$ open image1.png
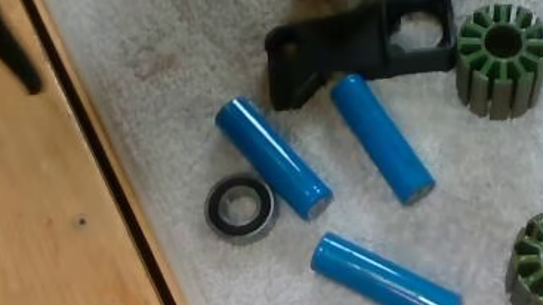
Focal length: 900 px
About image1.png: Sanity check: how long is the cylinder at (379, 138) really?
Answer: about 6.6 centimeters
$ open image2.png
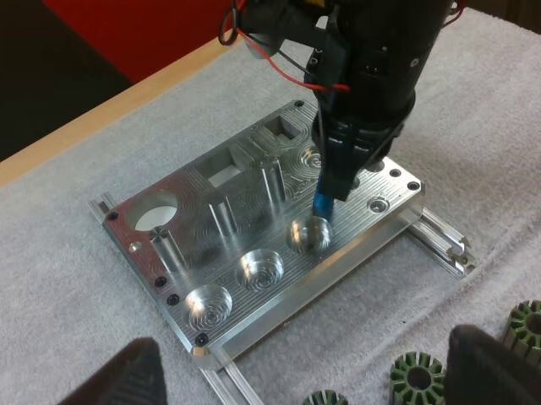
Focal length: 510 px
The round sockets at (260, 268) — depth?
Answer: about 41.4 centimeters
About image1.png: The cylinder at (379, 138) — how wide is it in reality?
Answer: about 1.8 centimeters
